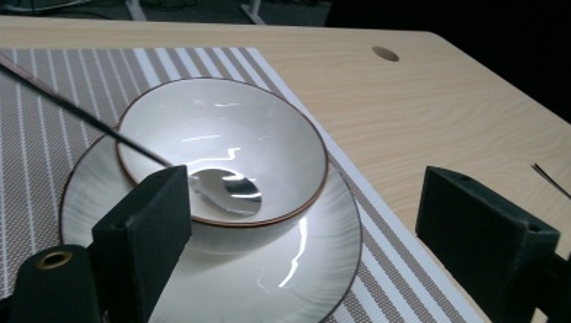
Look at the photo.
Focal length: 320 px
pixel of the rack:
Rack not visible
bowl visible:
Y
sensor-to-point at <130, 291> distance:
2.5 in
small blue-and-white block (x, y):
Not in frame
